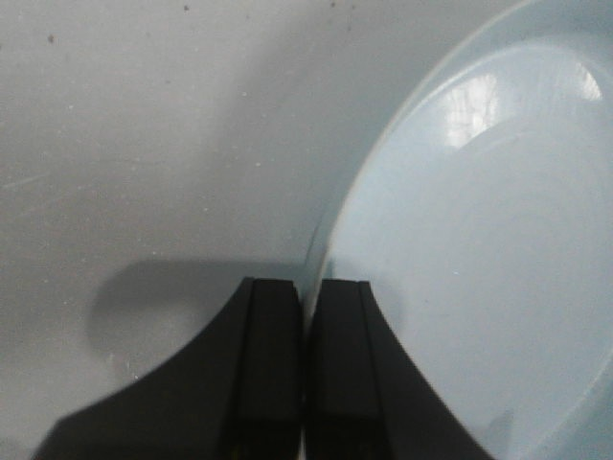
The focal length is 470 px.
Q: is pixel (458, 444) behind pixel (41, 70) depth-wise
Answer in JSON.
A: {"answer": false}
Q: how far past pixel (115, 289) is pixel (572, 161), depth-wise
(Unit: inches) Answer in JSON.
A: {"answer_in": 1.5}
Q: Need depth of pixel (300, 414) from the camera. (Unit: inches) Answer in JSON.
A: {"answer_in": 2.8}
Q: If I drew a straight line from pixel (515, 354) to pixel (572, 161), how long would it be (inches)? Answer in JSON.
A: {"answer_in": 2.9}
